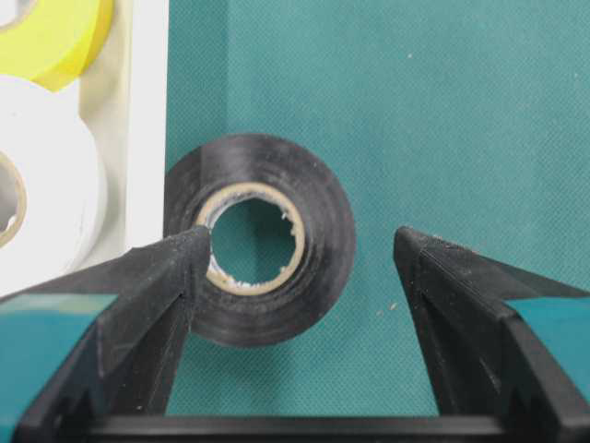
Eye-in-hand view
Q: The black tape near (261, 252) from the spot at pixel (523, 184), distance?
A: They're about 9.6 centimetres apart.
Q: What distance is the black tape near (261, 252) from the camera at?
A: 20.7 centimetres.
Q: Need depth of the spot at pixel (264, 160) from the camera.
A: Its depth is about 19.2 centimetres.
